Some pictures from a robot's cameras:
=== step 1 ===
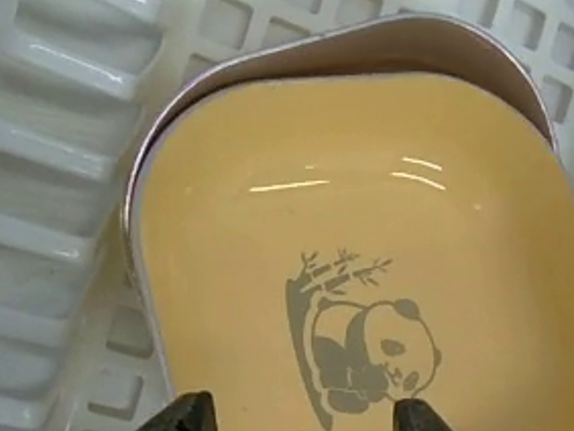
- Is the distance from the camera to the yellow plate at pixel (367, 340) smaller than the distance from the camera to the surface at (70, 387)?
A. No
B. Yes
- B. Yes
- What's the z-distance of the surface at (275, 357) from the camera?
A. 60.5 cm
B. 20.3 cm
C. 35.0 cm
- B. 20.3 cm
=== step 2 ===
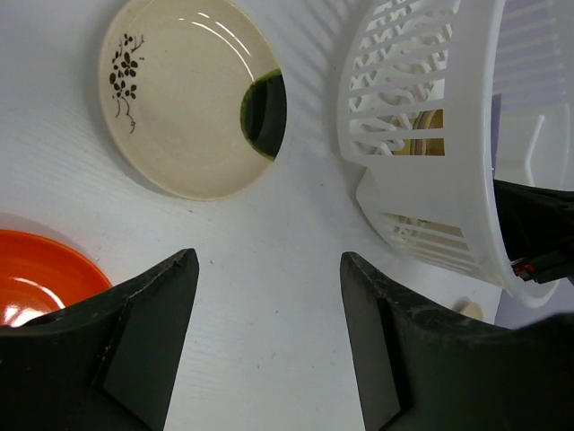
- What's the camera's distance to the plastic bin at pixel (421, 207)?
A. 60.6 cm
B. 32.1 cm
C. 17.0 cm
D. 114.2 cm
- B. 32.1 cm
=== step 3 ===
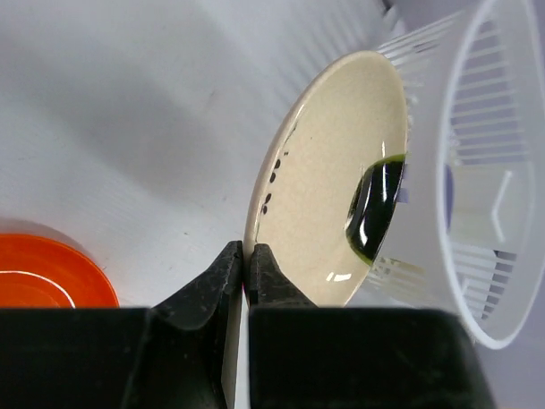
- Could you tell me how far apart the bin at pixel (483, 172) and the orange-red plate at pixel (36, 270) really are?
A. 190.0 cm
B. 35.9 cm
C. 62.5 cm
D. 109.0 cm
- C. 62.5 cm
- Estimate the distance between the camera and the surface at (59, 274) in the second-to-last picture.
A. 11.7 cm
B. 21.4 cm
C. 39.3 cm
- B. 21.4 cm
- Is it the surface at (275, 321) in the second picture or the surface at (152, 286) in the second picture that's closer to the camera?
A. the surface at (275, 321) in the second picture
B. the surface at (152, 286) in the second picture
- B. the surface at (152, 286) in the second picture
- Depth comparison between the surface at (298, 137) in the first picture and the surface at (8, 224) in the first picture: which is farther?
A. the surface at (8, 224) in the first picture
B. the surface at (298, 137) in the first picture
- A. the surface at (8, 224) in the first picture
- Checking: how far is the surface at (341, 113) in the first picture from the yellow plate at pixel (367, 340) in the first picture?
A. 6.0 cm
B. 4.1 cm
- A. 6.0 cm
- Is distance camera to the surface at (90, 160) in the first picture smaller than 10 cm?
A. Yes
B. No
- B. No
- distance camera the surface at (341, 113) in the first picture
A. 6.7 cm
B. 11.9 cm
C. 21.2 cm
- C. 21.2 cm
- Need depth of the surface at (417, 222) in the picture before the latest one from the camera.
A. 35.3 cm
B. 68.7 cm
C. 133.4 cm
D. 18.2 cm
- A. 35.3 cm
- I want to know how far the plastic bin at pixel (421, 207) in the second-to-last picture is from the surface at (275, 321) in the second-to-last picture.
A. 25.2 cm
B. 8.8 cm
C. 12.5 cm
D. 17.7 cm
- D. 17.7 cm
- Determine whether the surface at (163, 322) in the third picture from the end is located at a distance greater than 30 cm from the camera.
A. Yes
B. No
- B. No
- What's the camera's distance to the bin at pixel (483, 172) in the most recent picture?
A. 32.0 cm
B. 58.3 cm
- B. 58.3 cm
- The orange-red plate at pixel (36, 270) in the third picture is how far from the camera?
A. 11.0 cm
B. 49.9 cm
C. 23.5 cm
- C. 23.5 cm
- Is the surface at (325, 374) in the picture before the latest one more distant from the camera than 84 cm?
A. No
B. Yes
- A. No
